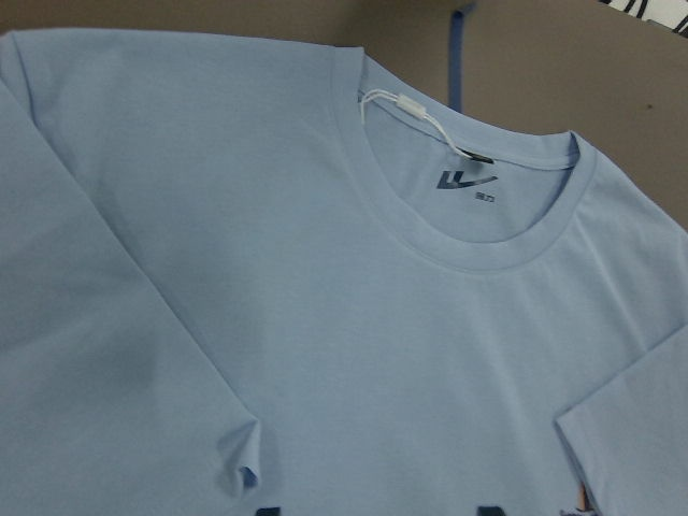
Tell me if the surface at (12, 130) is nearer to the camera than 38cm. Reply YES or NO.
YES
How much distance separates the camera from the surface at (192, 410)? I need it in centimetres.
roughly 21.2cm
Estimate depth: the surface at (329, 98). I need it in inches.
roughly 10.6in
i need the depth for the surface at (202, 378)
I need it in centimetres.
roughly 21.6cm
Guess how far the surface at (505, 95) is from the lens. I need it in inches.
roughly 12.8in
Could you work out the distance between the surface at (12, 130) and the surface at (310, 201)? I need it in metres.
roughly 0.131m
